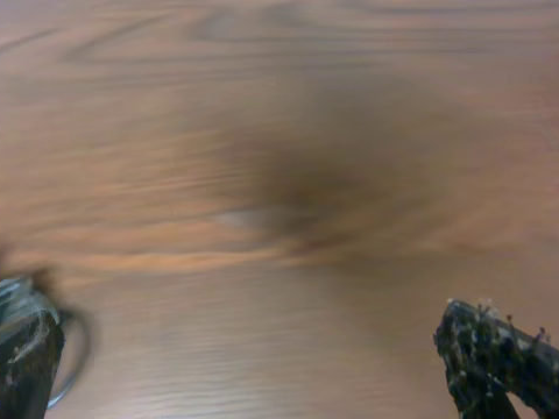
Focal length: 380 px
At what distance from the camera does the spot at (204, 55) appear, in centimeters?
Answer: roughly 38.4 centimeters
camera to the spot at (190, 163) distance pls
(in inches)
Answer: roughly 13.4 inches
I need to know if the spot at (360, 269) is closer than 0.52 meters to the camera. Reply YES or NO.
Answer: YES
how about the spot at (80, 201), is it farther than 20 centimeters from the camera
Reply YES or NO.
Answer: YES
